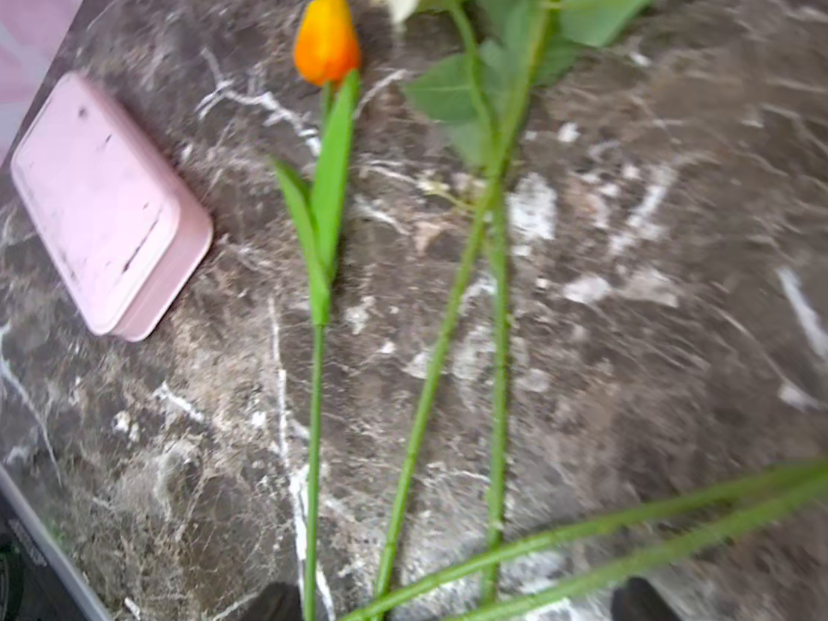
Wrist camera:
**What's the depth of the orange tulip bud at (326, 47) in this frame?
A: 26 cm
B: 16 cm**
A

**What's the depth of the pink tray at (121, 221) in this frame?
A: 30 cm
B: 21 cm**
A

**Width of the orange tulip bud at (326, 47) greater than 7 cm?
A: Yes
B: No**
B

